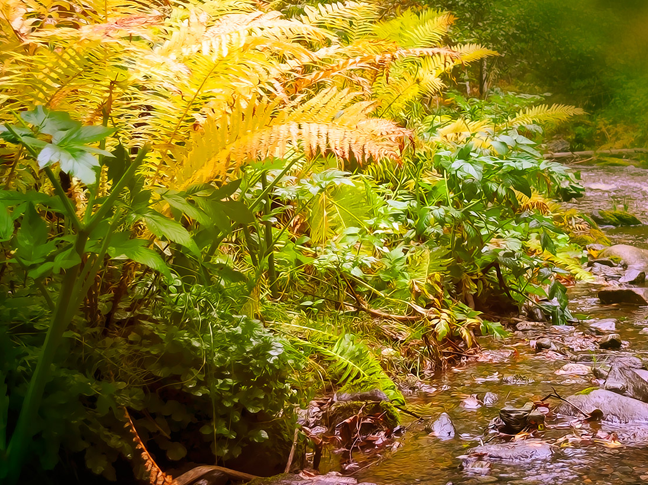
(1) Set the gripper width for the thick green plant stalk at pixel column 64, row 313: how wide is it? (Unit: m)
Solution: Roughly 0.04 m.
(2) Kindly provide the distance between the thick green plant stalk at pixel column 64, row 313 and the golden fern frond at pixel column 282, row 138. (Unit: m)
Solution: Roughly 0.60 m.
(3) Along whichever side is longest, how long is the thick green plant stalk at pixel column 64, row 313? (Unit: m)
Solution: Roughly 0.77 m.
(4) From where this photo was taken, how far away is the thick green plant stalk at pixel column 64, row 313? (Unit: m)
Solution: Roughly 2.27 m.
